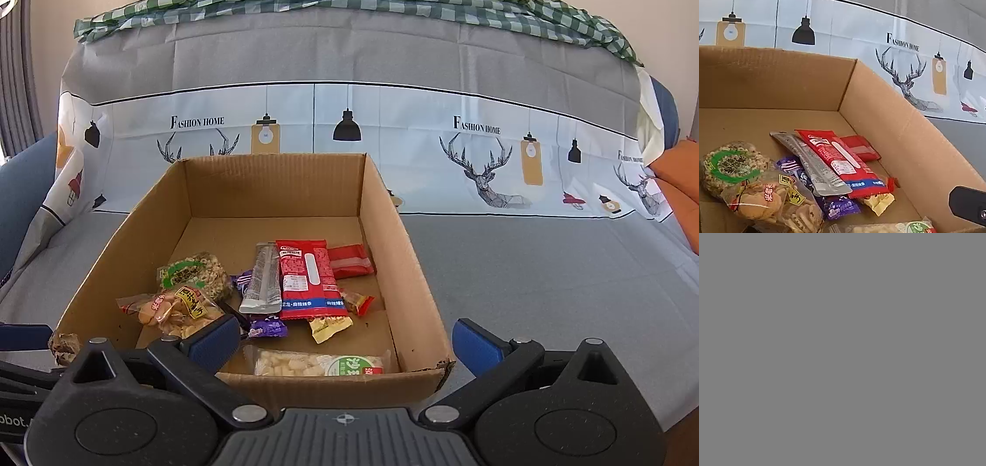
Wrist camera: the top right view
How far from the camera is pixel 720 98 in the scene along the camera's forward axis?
430mm

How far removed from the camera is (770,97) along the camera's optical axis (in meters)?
0.467

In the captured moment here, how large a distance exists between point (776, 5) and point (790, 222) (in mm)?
537

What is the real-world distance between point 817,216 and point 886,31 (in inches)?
25.28

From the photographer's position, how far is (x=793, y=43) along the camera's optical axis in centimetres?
66.7

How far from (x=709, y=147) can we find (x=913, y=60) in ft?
2.155

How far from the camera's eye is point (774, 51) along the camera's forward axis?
0.427 m

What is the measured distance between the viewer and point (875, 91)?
46.1 cm

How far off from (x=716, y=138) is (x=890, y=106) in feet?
0.809

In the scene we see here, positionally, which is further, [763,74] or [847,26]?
[847,26]

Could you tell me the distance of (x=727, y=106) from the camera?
0.442 meters

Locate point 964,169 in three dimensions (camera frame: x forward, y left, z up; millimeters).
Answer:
(314, -140, -52)

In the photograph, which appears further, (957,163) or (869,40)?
(869,40)

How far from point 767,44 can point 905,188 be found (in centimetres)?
43.2

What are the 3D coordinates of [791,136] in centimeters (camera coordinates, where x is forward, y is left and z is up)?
(40.4, 6.9, -2.6)

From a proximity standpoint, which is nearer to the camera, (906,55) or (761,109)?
(761,109)

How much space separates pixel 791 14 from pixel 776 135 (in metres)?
0.359

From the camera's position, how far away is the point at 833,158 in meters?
0.360

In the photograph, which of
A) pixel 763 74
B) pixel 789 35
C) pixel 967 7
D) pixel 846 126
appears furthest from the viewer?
pixel 967 7

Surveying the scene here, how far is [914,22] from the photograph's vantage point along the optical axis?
2.718 ft

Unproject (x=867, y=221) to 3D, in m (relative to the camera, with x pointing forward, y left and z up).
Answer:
(0.320, -0.030, -0.116)

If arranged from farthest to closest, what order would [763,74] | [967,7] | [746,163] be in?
[967,7]
[763,74]
[746,163]

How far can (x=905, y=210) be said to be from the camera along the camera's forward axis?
0.363 metres
